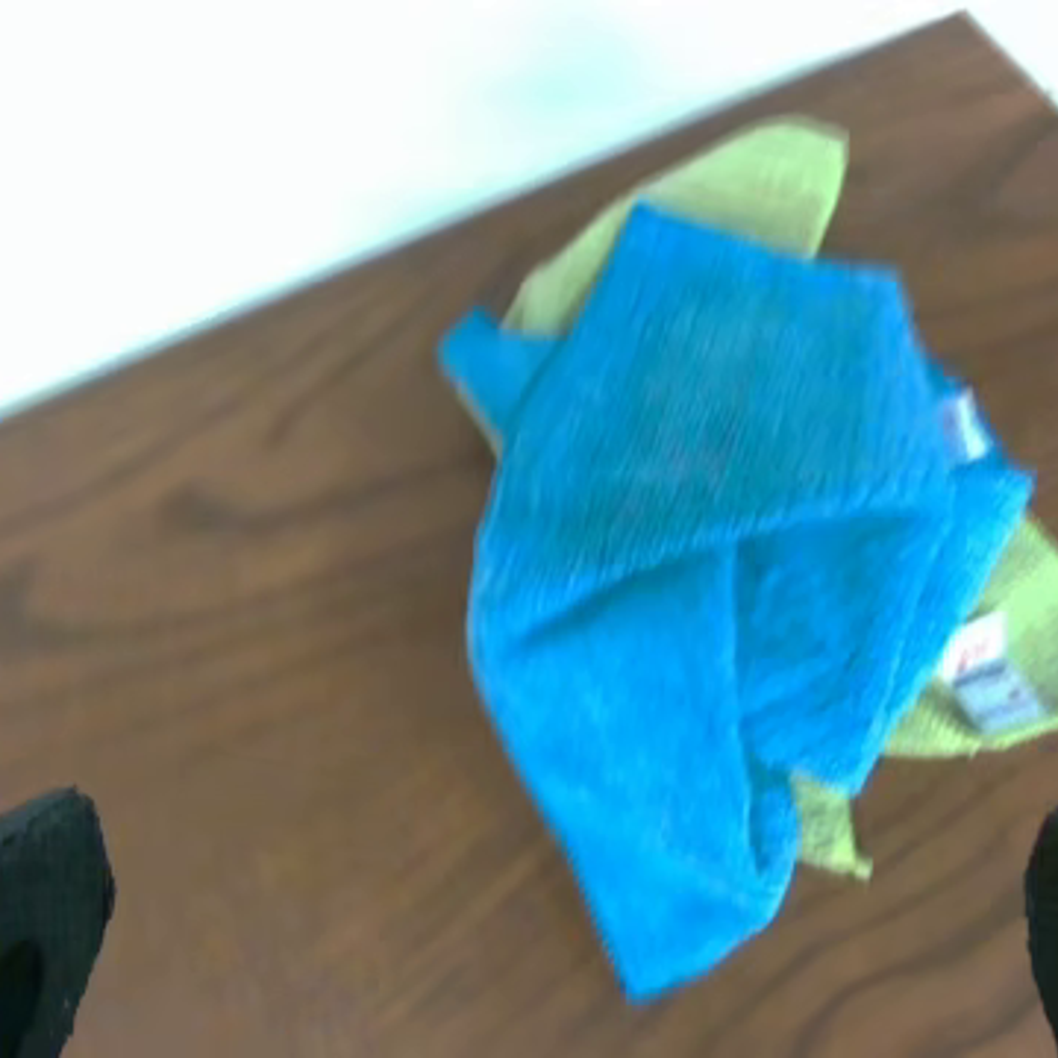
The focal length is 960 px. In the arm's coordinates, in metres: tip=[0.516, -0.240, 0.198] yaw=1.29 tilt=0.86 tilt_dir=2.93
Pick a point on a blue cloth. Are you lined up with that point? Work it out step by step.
Blue cloth: at (739, 542)
Where the gripper would land if lowered straight down: (620, 933)
Gap right in the picture ≈ 0.038 m
Gap up in the picture ≈ 0.104 m
Picture right, in the arm's axes = (cos(yaw), sin(yaw)) = (cos(1.29), sin(1.29)) = (0.277, 0.961)
Picture up, in the arm's axes = (-sin(yaw), cos(yaw)) = (-0.961, 0.277)
Move = gap right · picture right + gap up · picture up = 0.038 · (0.277, 0.961) + 0.104 · (-0.961, 0.277) = (-0.089, 0.065) m
Goal = tip + move = (0.516, -0.240) + (-0.089, 0.065) = (0.427, -0.175) m
Length of the move = √((-0.089)² + 0.065²) = 0.110 m
Lined up (within 0.02 m)? 0.110 ≥ 0.02, so no
